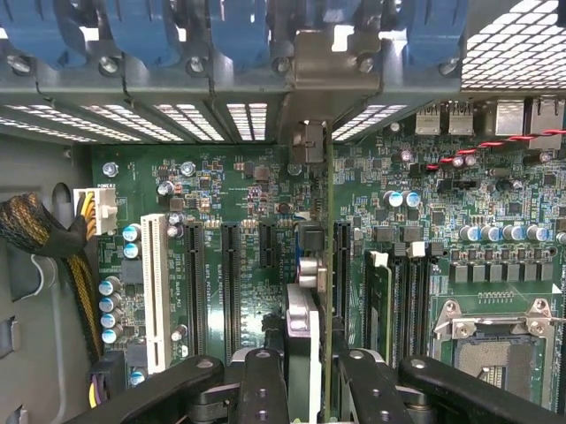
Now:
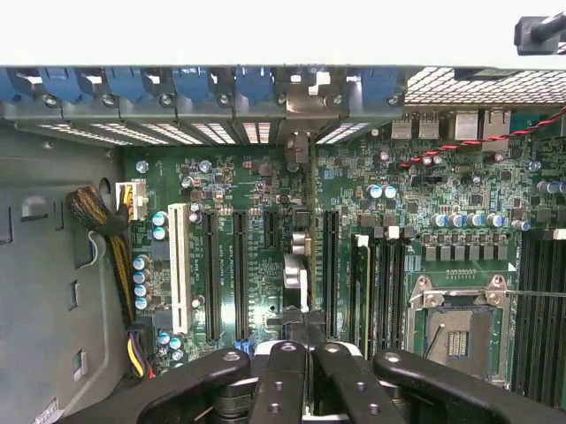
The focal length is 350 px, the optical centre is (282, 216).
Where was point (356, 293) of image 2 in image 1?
[372, 322]
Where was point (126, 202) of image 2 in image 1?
[85, 214]
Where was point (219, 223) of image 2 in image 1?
[205, 237]
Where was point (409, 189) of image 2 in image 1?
[435, 196]
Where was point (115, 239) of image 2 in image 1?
[73, 260]
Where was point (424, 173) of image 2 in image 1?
[452, 177]
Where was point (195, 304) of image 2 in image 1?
[174, 337]
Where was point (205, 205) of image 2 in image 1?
[188, 216]
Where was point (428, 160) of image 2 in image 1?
[459, 161]
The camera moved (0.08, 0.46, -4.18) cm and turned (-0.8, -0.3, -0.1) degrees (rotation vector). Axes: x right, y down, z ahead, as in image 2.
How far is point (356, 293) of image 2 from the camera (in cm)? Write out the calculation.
Same point in image 1: (372, 322)
Lens distortion: small
Corrected for the turn = (372, 322) rotated by (0.8, 0.3, 0.1) degrees = (373, 317)
Parallax in y = 317 - 293 = 24 px
Pixels from centre = 317 - 216 = 101 px
Depth = (focal length * move down - pixels from centre * move ahead) / parallax = (350 * 0.46 - 101 * (-4.18)) / 24 = (161 - (-422.18)) / 24 = 583.18 / 24 = 24.3 cm
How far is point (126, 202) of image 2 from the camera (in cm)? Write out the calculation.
Same point in image 1: (85, 214)
Lens distortion: small
Corrected for the turn = (85, 214) rotated by (0.8, 0.3, 0.1) degrees = (87, 209)
Parallax in x = 87 - 126 = -39 px
Pixels from centre = 87 - 282 = -195 px
Depth = (focal length * move right - pixels from centre * move ahead) / parallax = (350 * 0.08 - (-195) * (-4.18)) / (-39) = (28 - 815.1) / (-39) = -787.1 / (-39) = 20.2 cm
